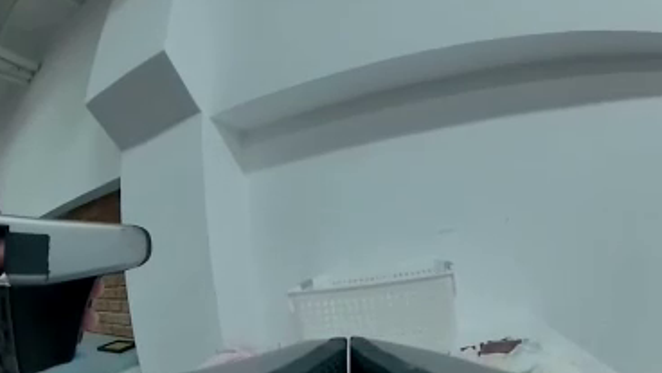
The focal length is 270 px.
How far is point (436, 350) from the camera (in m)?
0.459
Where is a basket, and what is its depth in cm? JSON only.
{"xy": [371, 294], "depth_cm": 49.3}
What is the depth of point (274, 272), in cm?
80.9
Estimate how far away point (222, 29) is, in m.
0.746
